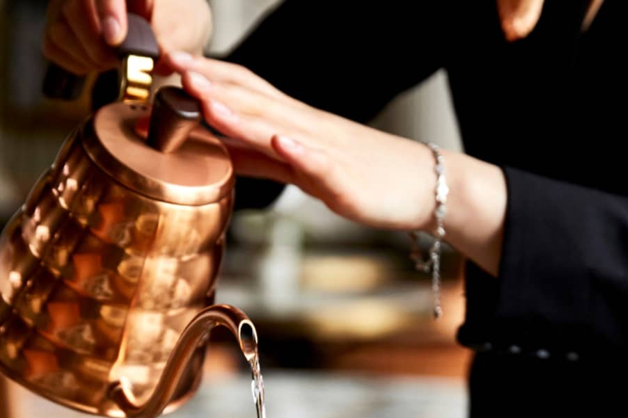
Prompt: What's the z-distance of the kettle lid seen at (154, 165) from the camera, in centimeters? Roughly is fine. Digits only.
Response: 75

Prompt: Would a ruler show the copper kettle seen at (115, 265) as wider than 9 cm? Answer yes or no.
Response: yes

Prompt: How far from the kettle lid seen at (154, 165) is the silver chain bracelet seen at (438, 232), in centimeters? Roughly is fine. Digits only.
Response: 18

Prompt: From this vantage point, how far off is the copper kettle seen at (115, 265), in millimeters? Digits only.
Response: 766

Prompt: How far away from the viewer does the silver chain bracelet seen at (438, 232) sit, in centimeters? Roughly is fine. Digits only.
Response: 86

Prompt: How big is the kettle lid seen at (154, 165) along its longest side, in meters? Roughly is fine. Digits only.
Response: 0.07

